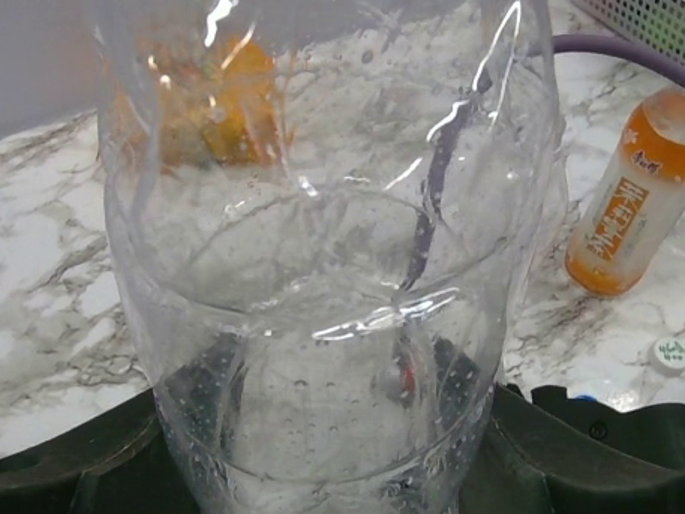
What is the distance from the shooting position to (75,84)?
0.643 metres

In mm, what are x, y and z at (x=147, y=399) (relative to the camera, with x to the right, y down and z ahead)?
(-34, 25, 103)

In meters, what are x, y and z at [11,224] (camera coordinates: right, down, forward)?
(-0.317, -0.031, 0.569)

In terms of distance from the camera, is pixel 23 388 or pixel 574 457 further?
pixel 23 388

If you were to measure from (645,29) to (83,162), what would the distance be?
63.8 cm

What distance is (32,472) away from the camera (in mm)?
70

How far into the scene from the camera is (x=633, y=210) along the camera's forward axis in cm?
40.9

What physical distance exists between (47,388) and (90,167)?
246 millimetres

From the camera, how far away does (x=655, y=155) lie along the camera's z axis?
36.9 centimetres

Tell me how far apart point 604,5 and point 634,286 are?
393 mm

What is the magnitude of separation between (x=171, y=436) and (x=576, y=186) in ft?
1.812

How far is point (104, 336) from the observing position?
0.492m

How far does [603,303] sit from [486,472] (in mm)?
455

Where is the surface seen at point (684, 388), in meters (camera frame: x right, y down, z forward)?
(0.269, 0.104, 0.446)

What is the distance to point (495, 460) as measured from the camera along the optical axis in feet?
0.268

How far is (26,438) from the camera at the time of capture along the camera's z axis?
442mm

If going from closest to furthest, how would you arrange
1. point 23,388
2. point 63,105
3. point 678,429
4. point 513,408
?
point 513,408 < point 678,429 < point 23,388 < point 63,105

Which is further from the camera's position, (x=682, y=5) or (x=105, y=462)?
(x=682, y=5)

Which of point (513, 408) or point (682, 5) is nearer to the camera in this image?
point (513, 408)

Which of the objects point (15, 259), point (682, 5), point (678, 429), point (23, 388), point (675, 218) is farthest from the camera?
point (682, 5)

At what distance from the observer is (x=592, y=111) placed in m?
0.638

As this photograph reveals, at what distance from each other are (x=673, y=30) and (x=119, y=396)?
2.167ft

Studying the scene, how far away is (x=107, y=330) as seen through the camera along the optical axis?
0.495 metres
